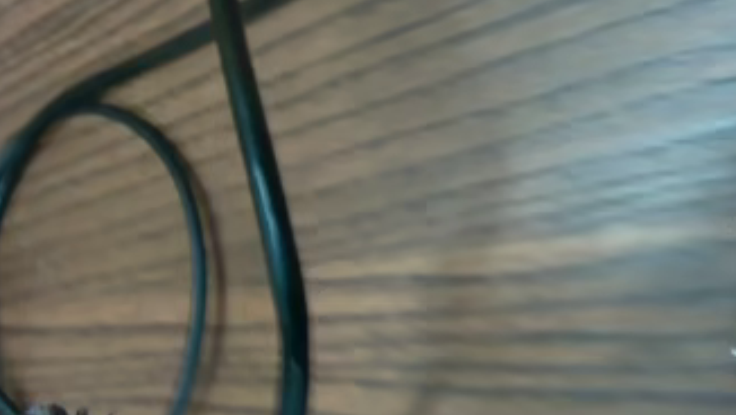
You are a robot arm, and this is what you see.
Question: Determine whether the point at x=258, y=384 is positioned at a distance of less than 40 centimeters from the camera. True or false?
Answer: True.

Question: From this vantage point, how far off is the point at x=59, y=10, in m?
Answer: It's about 0.240 meters away.

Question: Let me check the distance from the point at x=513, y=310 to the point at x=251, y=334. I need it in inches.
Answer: 3.0 inches or so.

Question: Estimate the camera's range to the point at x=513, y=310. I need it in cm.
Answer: Estimated at 16.8 centimeters.

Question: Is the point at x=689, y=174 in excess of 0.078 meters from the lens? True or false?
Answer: True.

